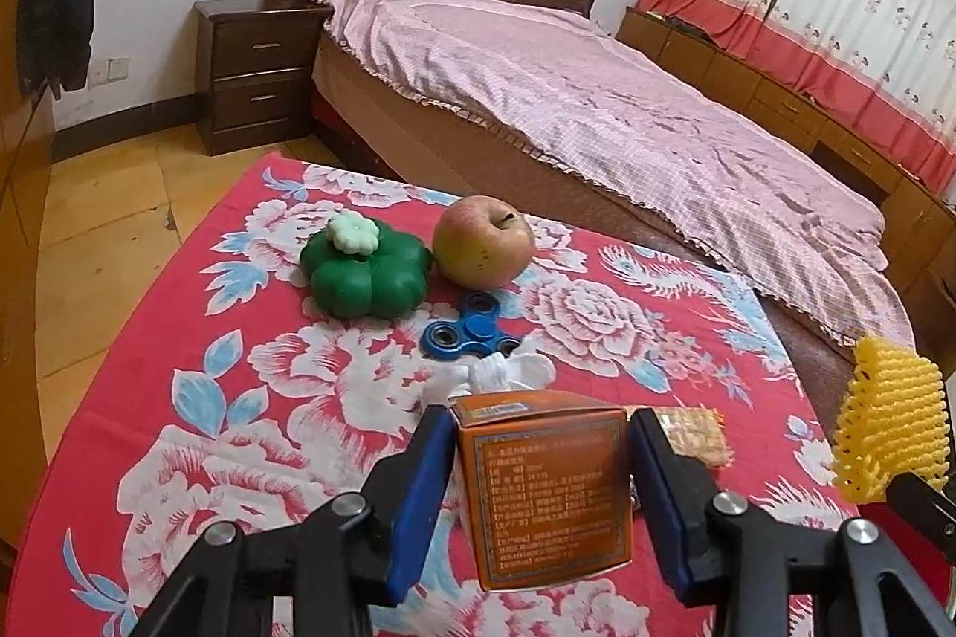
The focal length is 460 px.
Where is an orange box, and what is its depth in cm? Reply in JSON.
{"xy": [545, 460], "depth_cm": 10.5}
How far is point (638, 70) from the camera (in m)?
1.901
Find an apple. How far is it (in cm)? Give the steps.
Location: (483, 242)
Endpoints: (440, 217), (523, 269)
Size in pixels = sqrt((523 - 440)**2 + (269 - 217)**2) = 98 px
Real size ~ 6.9 cm
Depth = focal length * real size / size in pixels = 460 * 6.9 / 98 = 32.4 cm
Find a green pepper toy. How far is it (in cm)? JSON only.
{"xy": [359, 269], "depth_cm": 27.9}
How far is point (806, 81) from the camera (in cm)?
256.4
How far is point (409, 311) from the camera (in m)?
0.306
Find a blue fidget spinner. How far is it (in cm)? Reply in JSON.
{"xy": [475, 333], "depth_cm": 29.8}
